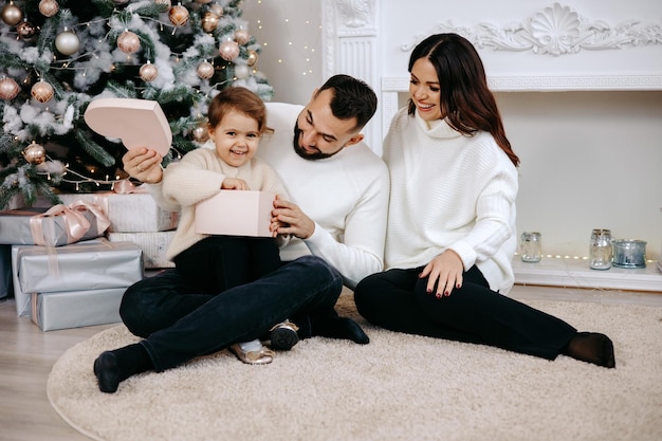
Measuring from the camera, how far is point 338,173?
2.00 meters

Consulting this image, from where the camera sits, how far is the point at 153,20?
8.54ft

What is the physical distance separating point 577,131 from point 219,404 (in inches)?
81.1

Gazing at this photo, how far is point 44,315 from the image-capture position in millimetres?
2025

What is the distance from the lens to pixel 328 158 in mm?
2004

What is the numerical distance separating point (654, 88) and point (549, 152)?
1.63ft

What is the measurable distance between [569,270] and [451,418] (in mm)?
1563

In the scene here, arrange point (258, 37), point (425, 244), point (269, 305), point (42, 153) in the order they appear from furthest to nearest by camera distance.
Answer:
point (258, 37) → point (42, 153) → point (425, 244) → point (269, 305)

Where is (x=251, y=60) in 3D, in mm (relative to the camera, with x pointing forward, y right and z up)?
(2873, -306, 613)

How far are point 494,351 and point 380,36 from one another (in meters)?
1.50

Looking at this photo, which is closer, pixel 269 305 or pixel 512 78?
pixel 269 305

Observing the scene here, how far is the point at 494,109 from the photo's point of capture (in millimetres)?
1923

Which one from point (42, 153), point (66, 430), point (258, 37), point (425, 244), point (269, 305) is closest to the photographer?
point (66, 430)

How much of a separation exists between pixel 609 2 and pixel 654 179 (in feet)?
2.39

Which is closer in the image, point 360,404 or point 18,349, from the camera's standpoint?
point 360,404

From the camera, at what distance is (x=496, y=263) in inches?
75.4

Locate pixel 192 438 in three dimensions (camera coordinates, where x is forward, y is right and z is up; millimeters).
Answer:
(1259, -232, -366)

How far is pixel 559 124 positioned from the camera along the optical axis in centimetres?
296

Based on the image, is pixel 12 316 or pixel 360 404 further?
pixel 12 316

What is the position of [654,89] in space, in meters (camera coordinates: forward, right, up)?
(2.61, 1.12, 0.46)

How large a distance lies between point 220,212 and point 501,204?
68 cm

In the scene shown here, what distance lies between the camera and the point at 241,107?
1791 millimetres

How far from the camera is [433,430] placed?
129 cm
